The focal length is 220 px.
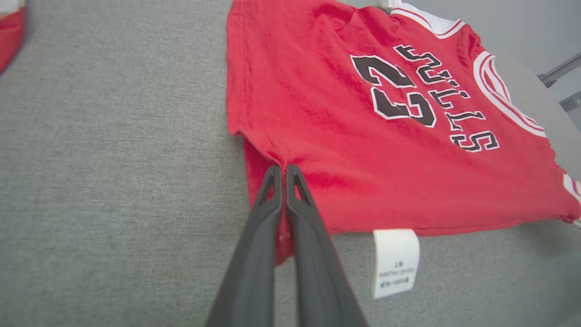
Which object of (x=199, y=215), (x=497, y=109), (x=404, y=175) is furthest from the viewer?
(x=497, y=109)

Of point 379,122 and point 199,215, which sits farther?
point 379,122

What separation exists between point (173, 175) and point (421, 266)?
0.662 ft

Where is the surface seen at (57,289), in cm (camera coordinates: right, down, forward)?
(-12.8, 7.3, 11.3)

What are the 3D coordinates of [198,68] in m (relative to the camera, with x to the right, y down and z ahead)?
(-0.079, -0.075, 0.189)

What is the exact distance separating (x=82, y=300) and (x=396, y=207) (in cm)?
20.6

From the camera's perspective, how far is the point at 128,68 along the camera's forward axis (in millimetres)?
173

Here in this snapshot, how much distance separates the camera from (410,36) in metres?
0.305

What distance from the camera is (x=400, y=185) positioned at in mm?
185

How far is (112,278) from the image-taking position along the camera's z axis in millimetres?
122

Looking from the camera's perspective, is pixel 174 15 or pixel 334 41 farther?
pixel 334 41

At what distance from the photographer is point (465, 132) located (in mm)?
240

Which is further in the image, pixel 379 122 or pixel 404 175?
pixel 379 122

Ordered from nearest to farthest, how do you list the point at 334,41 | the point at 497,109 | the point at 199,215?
the point at 199,215 → the point at 334,41 → the point at 497,109

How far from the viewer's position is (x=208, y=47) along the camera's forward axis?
20.4 cm

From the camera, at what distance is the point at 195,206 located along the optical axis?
0.483 ft

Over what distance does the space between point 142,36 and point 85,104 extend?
8.1cm

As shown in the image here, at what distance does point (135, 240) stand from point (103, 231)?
19mm

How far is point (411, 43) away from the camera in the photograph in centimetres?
29.6

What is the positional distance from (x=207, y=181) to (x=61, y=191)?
8.6 centimetres

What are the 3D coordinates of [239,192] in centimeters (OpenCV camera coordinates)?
(-3.6, 2.5, 15.8)

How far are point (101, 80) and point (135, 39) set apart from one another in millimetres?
51

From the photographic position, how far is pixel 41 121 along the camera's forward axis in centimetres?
14.1
